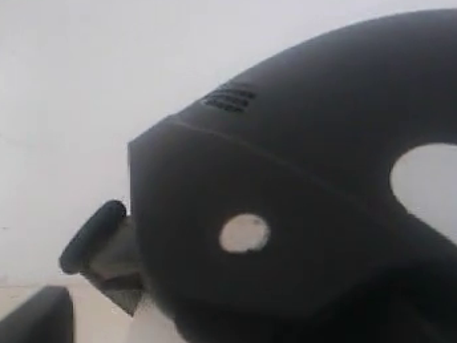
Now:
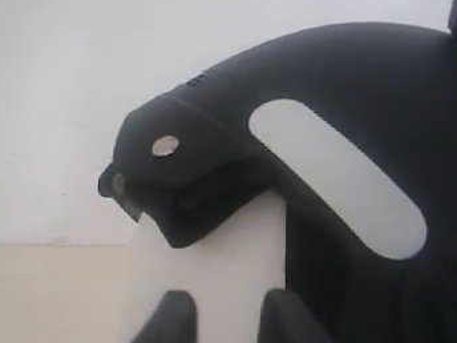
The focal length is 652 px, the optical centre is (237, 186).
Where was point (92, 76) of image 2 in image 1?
[30, 71]
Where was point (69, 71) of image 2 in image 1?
[2, 64]
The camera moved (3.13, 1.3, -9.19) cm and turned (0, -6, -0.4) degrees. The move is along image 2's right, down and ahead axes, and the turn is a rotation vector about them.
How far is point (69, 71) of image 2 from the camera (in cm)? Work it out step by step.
Same point in image 1: (2, 64)
Lens distortion: small
With the camera's turn undone = (2, 64) rotated by (0, 6, 0.4) degrees = (77, 66)
Parallax in x = 77 − 69 = 8 px, too small to triangulate
Depth by eye ≈ 63.0 cm
